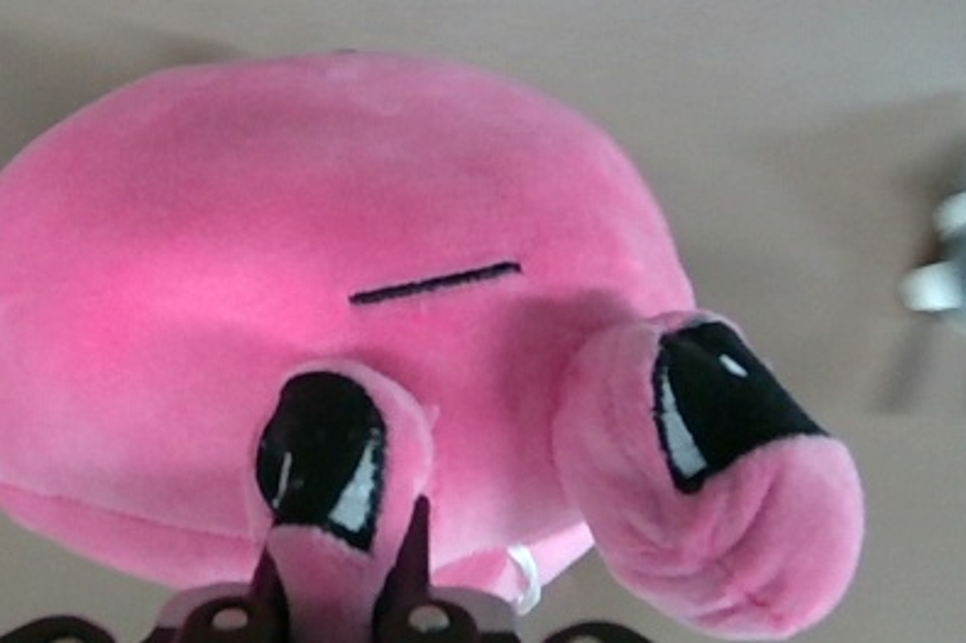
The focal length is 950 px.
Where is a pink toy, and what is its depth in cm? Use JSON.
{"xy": [270, 301], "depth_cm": 17.0}
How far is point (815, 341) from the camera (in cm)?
78.0
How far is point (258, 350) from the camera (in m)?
0.168
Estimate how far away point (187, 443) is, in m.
0.167
